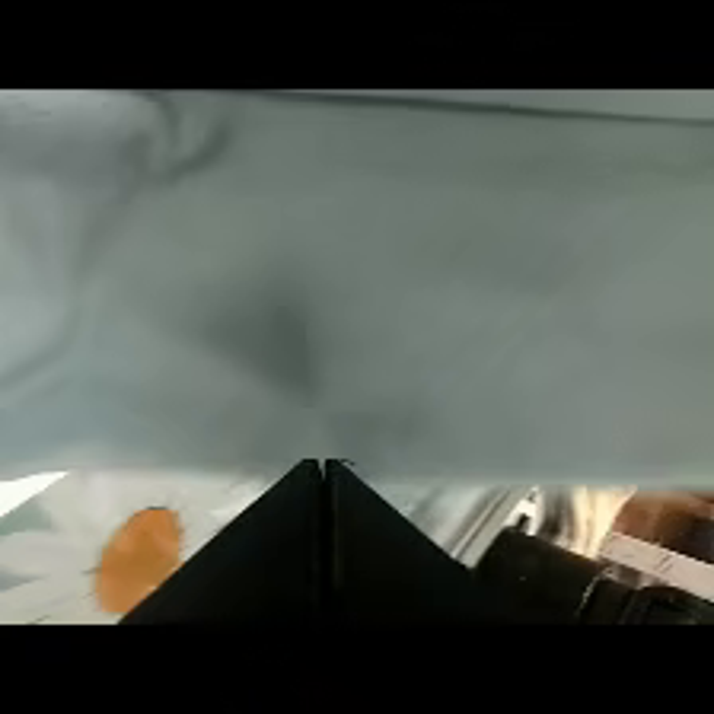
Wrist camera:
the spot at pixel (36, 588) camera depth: 236 millimetres.
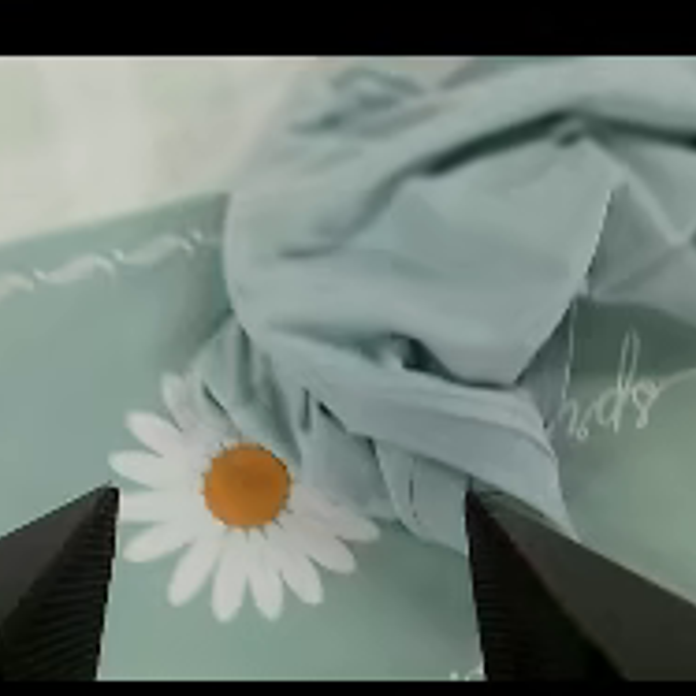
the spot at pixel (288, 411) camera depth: 381 millimetres.
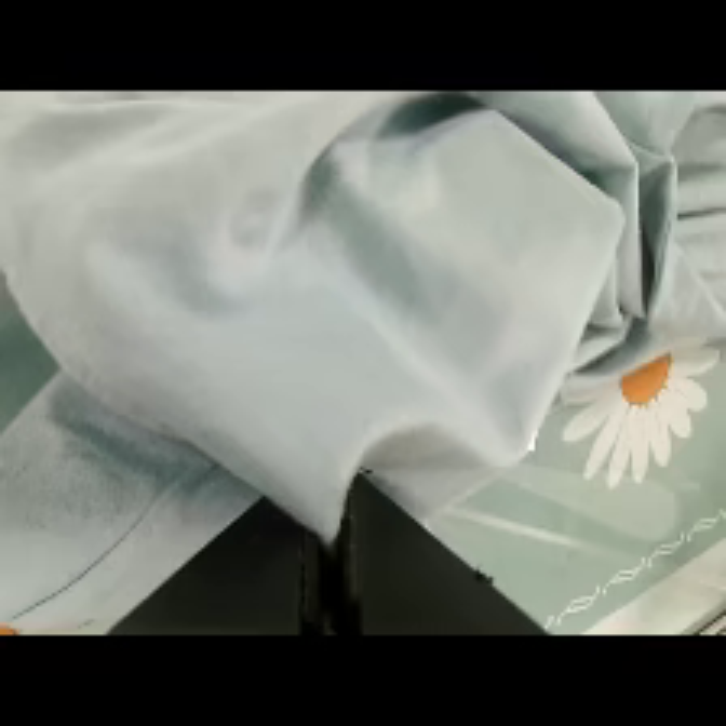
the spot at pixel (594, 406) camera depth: 353 millimetres.
